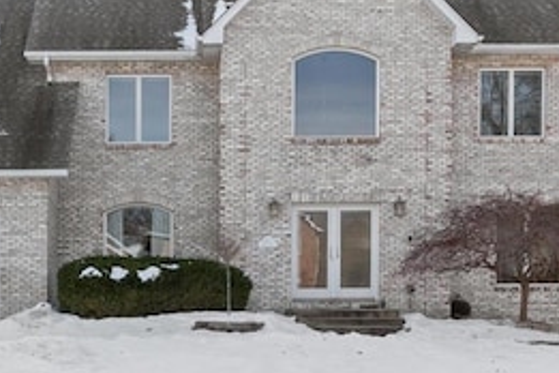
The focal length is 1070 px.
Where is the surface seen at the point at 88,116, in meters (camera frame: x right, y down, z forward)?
(-3.74, -1.37, 20.80)

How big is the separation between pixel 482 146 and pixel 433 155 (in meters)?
1.36

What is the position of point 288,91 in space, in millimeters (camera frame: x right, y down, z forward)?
(153, -1791, 20190)

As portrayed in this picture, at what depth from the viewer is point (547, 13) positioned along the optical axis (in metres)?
22.1

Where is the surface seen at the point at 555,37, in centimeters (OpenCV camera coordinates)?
(532, -290, 2133)

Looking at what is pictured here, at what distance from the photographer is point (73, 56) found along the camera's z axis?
20.7 m

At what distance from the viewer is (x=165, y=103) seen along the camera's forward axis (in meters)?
21.1

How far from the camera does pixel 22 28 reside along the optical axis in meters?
23.3

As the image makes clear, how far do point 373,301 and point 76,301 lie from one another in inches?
220

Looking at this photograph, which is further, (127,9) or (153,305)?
(127,9)

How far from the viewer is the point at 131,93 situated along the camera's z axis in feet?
69.1

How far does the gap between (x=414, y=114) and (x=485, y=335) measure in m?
4.44

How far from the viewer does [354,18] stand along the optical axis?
796 inches

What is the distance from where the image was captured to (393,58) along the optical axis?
66.7 feet

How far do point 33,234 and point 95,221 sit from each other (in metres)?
1.90

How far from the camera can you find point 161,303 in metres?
18.4

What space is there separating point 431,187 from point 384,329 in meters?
3.24

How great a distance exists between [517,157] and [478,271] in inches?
91.9

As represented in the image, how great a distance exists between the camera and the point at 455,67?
2136cm
